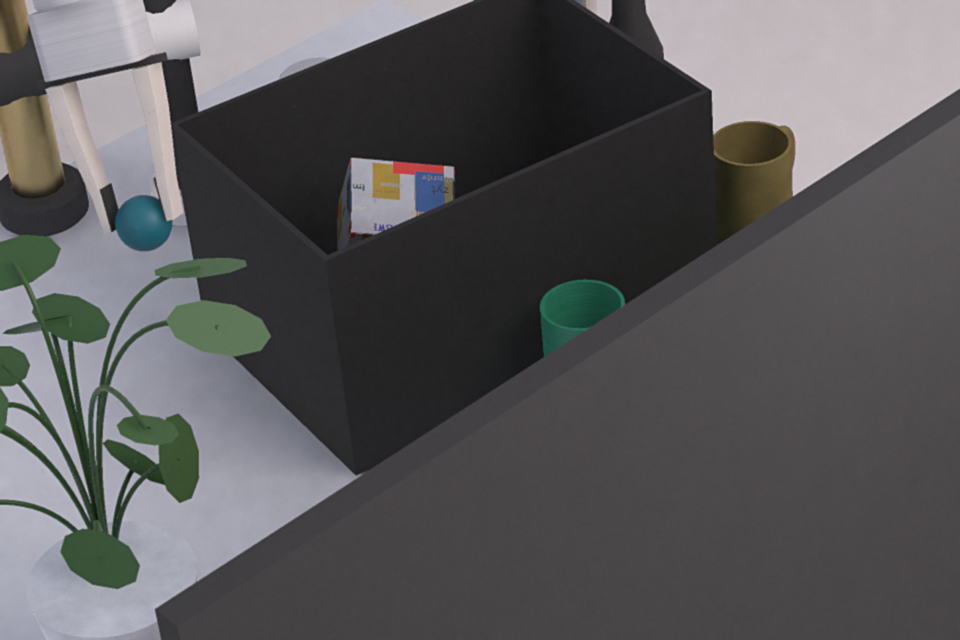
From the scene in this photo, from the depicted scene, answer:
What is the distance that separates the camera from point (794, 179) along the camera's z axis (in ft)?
12.497

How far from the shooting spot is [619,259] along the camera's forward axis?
225.1 centimetres

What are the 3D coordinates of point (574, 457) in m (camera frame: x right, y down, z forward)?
(0.056, 0.082, 1.573)

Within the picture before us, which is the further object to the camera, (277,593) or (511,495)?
(511,495)

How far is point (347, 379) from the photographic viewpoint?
7.013ft

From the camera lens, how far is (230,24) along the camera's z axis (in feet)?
14.100

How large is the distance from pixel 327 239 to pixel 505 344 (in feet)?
0.841

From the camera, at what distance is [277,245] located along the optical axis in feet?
7.018

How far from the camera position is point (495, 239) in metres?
2.157

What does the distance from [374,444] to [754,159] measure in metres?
0.481

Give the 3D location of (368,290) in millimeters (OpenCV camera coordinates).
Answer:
(-89, -23, 2105)

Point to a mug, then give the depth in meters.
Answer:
(751,173), 2.347 meters

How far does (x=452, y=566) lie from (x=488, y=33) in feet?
3.110

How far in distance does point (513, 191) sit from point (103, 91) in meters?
2.127

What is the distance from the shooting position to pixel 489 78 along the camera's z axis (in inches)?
95.17

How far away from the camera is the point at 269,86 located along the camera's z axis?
7.481 feet

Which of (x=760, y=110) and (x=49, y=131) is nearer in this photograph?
(x=49, y=131)

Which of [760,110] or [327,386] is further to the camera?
[760,110]
